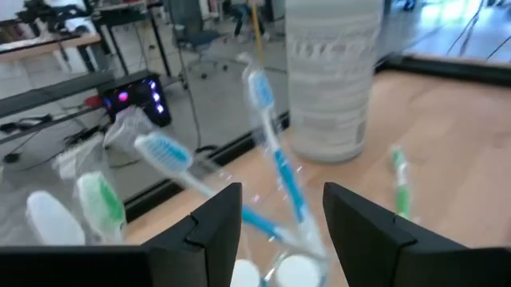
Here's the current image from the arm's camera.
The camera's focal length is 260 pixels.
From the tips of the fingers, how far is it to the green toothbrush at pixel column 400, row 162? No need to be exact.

28 centimetres.

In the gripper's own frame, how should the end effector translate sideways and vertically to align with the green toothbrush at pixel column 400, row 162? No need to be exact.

Right: 17 centimetres, then down: 8 centimetres.

